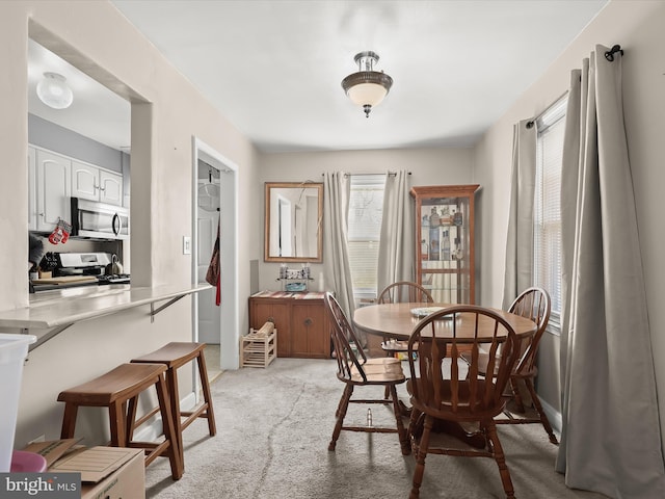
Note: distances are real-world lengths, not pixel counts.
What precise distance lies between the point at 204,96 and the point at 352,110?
4.06ft

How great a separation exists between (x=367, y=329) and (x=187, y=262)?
1.49 metres

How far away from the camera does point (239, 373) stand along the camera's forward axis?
379 cm

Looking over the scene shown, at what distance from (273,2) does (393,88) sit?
1.29m

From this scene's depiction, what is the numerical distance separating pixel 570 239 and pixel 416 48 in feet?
4.77

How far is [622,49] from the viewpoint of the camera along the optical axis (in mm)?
1903

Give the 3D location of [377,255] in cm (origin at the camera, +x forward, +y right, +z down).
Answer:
(472, 54, 7)

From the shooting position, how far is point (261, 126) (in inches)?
153

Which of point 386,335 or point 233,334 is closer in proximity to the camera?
point 386,335

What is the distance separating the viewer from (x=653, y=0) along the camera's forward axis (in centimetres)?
171

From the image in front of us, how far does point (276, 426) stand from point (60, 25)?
2.47 m

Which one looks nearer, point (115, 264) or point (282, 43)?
point (282, 43)

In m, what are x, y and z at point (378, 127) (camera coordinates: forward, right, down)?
(3.92, 0.46, -1.22)

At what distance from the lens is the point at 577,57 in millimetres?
2336

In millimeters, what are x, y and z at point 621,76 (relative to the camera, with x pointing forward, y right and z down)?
(1912, 1404, -839)

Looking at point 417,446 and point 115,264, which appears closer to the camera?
point 417,446

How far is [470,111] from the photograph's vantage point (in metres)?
3.54

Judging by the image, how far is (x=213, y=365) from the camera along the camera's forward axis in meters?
4.12

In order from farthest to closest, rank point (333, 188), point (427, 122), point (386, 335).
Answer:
point (333, 188), point (427, 122), point (386, 335)

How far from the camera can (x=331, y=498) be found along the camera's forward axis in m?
1.86

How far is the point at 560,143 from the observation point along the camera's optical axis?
272 cm

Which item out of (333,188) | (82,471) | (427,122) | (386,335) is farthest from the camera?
(333,188)

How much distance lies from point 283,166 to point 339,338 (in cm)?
304
